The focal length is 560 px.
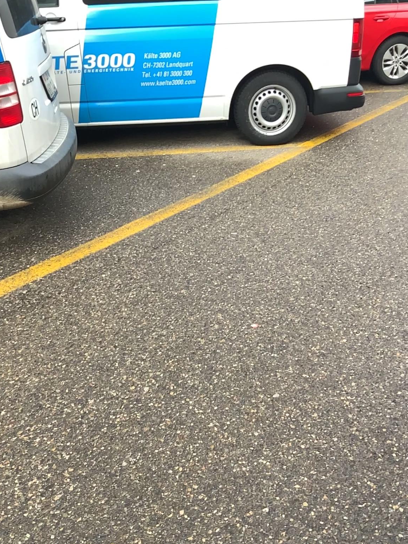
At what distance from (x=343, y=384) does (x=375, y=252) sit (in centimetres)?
127

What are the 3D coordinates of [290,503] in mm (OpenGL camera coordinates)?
(274, -729, -1742)

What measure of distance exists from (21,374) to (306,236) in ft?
6.34

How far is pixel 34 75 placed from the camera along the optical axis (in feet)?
10.0

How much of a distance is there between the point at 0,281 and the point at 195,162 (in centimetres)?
229

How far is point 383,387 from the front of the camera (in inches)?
87.9

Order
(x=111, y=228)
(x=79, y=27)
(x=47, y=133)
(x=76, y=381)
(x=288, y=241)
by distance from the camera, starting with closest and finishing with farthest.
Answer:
(x=76, y=381) < (x=47, y=133) < (x=288, y=241) < (x=111, y=228) < (x=79, y=27)

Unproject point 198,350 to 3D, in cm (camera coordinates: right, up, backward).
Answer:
(-2, -35, -250)

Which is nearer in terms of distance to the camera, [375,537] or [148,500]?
[375,537]

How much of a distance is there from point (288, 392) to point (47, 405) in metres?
0.95

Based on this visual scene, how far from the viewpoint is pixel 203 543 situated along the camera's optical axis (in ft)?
5.35

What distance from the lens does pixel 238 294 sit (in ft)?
9.61

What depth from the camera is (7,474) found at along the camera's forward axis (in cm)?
190

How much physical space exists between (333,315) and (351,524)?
47.4 inches

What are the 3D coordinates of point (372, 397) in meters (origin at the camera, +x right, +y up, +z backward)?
(0.66, -0.49, -2.18)

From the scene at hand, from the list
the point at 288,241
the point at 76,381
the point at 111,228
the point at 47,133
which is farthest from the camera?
the point at 111,228

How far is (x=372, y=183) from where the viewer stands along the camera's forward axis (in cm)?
431

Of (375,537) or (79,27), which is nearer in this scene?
(375,537)

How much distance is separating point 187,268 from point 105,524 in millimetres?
1704

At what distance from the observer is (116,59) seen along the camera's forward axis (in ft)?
15.8

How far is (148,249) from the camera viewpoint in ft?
11.2

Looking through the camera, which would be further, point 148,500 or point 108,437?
point 108,437

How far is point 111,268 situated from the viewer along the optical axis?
3.22 meters
